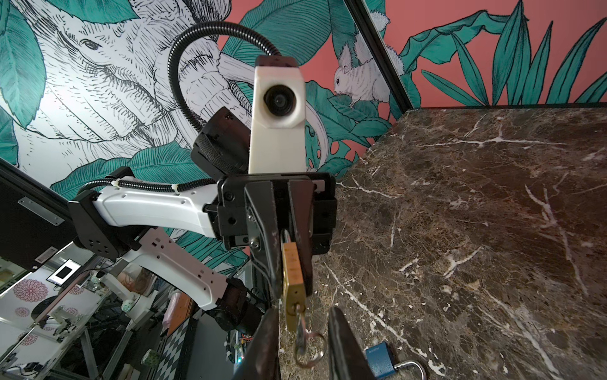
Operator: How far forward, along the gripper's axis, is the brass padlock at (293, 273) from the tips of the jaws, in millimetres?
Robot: roughly 15 millimetres
